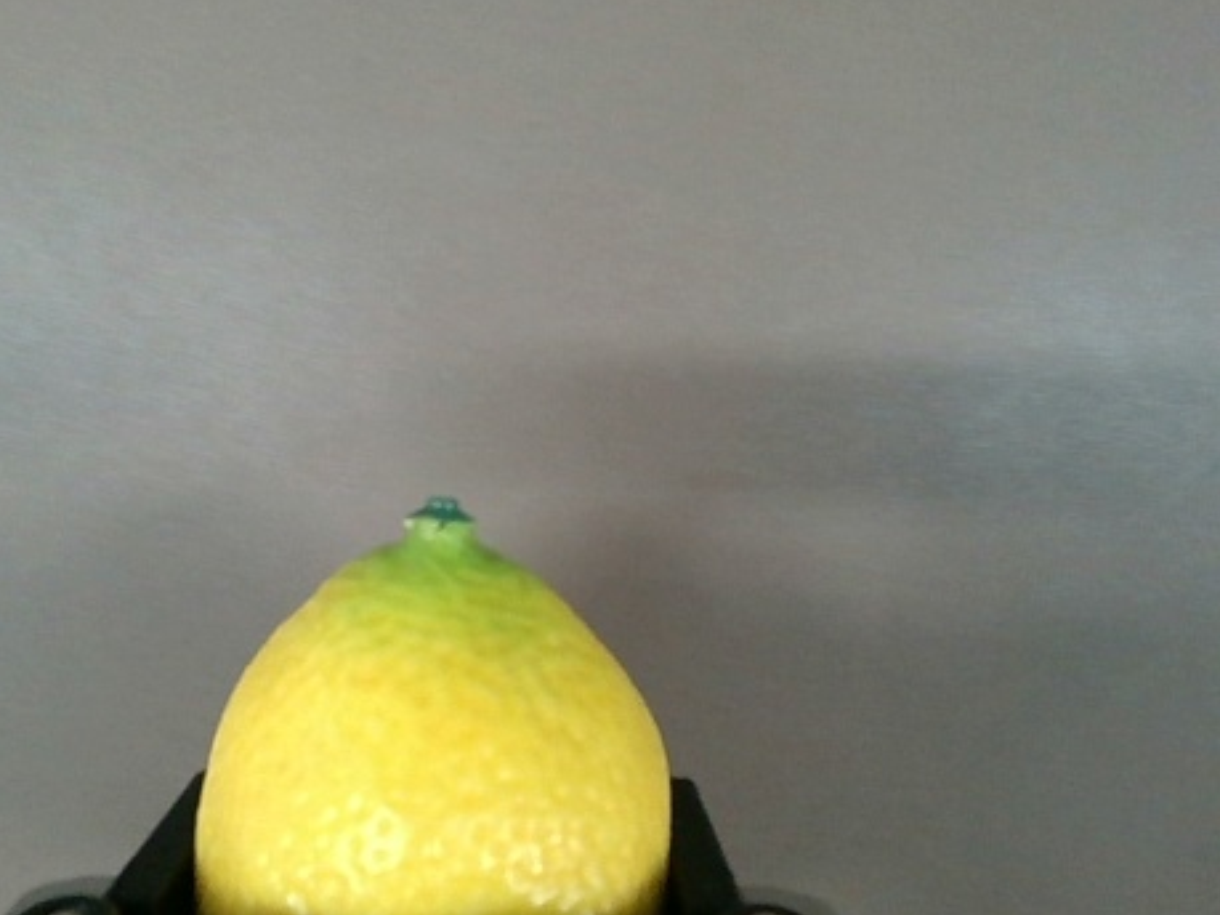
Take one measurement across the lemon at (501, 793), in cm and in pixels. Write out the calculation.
Actual span ≈ 5.8 cm
Edge pixels: (203, 793), (668, 793)
Apparent span = 668 - 203 = 465 px
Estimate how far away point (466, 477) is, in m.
0.231
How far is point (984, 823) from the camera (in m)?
0.238
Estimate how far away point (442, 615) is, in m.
0.123
